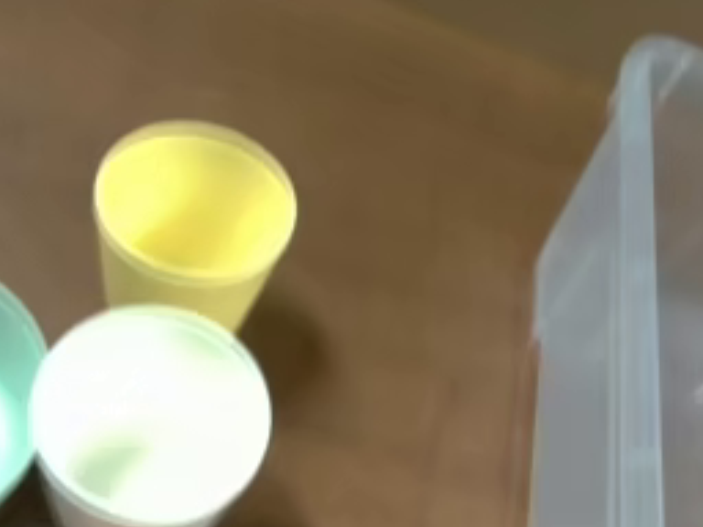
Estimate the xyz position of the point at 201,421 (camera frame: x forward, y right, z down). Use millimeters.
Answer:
(344, -57, 61)

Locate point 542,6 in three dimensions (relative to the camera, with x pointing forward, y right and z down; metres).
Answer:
(0.592, 0.127, -0.169)

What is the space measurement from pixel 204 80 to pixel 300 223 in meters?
0.109

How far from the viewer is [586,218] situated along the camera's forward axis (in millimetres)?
427

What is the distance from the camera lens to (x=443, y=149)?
54.1cm

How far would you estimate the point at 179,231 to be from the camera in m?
0.409

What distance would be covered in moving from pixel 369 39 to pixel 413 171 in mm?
113

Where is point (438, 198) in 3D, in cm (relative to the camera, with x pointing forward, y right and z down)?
(51.2, 5.0, -3.6)

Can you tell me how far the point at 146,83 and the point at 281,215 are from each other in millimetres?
179

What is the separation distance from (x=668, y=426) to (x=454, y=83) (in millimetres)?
259

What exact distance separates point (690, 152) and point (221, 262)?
0.242 meters

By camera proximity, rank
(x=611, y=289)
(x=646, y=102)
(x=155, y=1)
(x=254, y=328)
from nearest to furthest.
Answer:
1. (x=611, y=289)
2. (x=646, y=102)
3. (x=254, y=328)
4. (x=155, y=1)

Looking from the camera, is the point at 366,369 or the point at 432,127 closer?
the point at 366,369

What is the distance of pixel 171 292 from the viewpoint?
0.334m

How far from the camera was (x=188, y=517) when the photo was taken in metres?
0.276

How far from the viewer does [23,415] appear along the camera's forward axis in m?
0.355

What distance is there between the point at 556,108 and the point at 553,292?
0.187 m

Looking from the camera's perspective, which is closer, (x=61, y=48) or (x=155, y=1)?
(x=61, y=48)

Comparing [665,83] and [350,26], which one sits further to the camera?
[350,26]

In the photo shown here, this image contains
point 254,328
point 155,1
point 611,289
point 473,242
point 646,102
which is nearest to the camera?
point 611,289

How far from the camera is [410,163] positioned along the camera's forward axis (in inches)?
20.62

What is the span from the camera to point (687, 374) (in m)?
0.476

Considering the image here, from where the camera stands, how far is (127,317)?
31.0 cm
